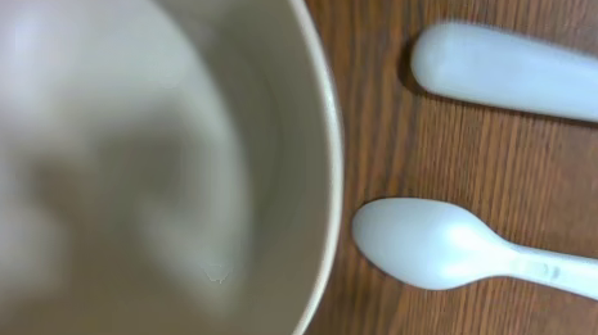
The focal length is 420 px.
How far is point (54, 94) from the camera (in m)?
0.166
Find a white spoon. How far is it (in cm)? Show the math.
Location: (477, 64)
Edges: (580, 119), (592, 57)
Apparent size = √((592 - 580)² + (119 - 57)²) = 63 px
True size ≈ 1.8 cm
Distance from the camera = focal length × true size / apparent size = 420 × 1.8 / 63 = 12.0 cm
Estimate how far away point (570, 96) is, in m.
0.126
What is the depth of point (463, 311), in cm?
16.4
